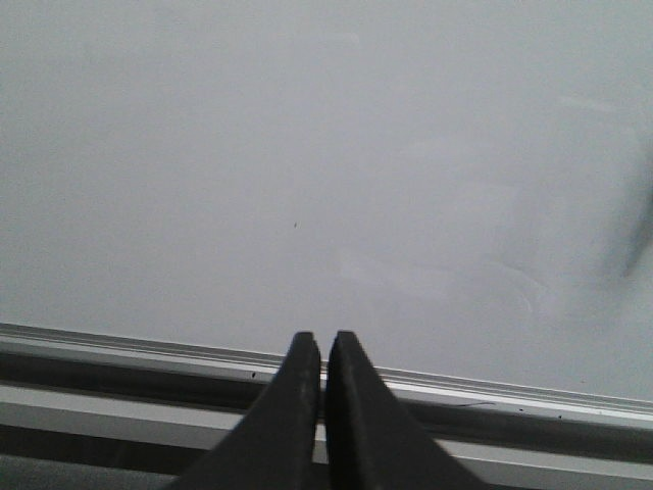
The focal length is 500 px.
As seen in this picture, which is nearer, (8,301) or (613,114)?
(613,114)

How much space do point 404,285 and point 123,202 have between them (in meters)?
0.162

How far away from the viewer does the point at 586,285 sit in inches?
11.26

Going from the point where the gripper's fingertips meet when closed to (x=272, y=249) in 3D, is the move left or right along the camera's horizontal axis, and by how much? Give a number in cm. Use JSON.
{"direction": "left", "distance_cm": 3.0}

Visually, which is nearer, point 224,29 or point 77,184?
point 224,29

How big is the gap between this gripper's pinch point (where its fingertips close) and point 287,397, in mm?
34

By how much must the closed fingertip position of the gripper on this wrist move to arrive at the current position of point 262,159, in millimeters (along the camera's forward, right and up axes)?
(149, -34, 67)

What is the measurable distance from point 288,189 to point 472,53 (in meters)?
0.114

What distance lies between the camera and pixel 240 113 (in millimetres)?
258

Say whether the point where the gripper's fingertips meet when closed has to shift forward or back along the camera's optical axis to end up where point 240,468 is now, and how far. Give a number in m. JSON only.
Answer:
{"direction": "back", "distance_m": 0.052}

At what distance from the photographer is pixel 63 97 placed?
255 millimetres

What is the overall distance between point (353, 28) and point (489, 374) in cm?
21.4

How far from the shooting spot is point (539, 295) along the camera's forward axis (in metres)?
0.289

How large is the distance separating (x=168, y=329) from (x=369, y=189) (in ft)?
0.479

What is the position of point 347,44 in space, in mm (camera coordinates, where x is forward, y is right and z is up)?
(245, 10, 87)

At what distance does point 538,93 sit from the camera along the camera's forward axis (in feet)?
0.823

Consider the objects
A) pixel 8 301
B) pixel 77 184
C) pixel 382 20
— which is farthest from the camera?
pixel 8 301

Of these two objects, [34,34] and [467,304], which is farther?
[467,304]

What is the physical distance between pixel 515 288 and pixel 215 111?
0.191 metres

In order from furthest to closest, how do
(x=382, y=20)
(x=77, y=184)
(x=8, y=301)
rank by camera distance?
(x=8, y=301), (x=77, y=184), (x=382, y=20)

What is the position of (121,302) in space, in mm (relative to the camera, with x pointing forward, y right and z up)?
(295, -119, -45)

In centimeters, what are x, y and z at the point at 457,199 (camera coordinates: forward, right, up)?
(27.0, 7.0, 1.4)

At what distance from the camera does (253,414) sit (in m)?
0.078

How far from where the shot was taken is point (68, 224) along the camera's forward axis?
0.278 m

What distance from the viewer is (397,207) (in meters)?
0.273

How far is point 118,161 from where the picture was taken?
26.7 cm

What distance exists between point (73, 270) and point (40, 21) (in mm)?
131
